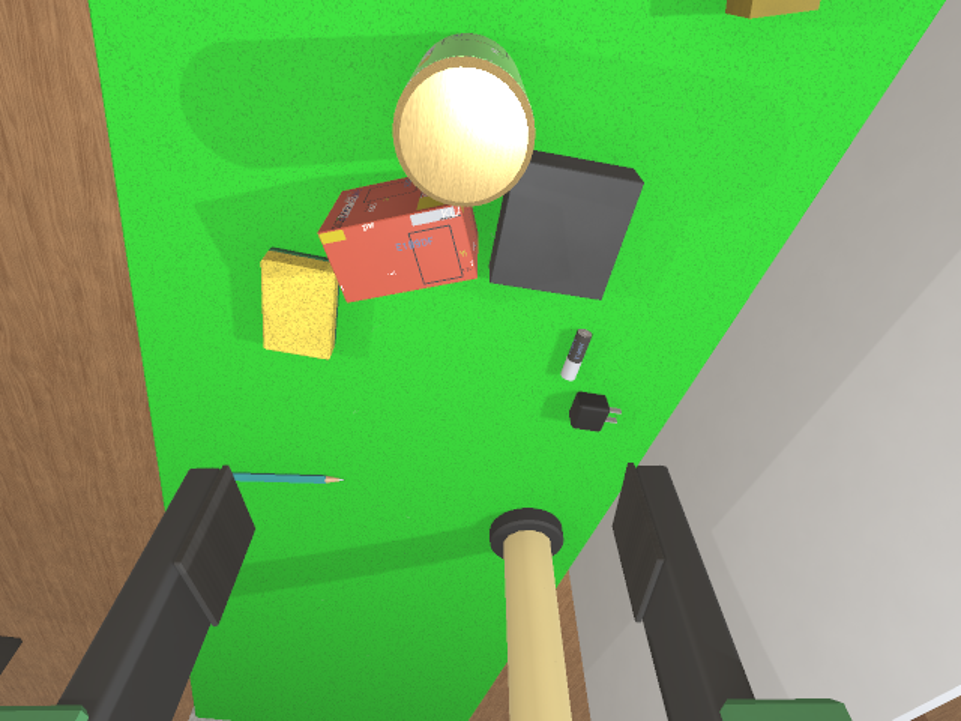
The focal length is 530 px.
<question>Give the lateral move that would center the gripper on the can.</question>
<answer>From here, 0.5 cm to the right.</answer>
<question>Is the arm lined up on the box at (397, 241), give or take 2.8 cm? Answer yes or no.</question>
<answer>No</answer>
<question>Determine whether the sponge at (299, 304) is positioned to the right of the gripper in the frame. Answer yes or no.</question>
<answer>No</answer>
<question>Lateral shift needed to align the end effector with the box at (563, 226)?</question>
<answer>Best guess: 7.4 cm to the right.</answer>
